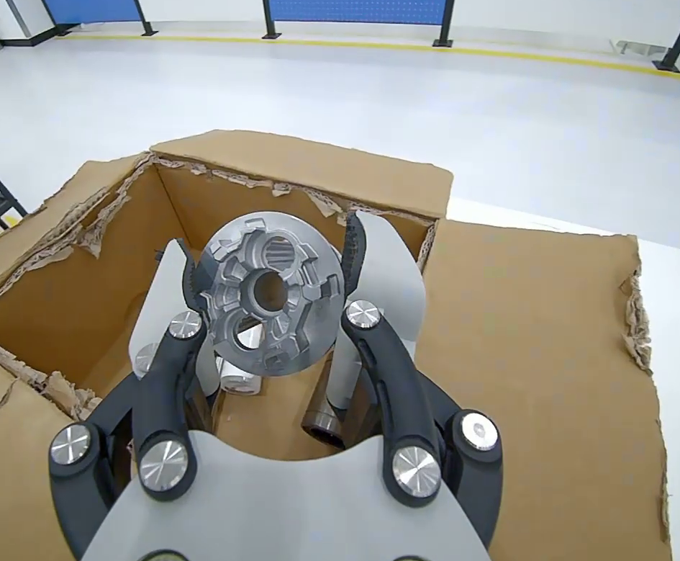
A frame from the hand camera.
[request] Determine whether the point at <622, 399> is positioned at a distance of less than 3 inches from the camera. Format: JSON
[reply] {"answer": false}
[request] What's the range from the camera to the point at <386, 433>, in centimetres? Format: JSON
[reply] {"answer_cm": 7.2}
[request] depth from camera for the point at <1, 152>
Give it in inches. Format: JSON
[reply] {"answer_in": 69.4}
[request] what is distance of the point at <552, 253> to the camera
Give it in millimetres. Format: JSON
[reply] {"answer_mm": 238}
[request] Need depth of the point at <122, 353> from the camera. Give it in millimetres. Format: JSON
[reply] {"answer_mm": 370}
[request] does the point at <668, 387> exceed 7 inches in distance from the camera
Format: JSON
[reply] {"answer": true}
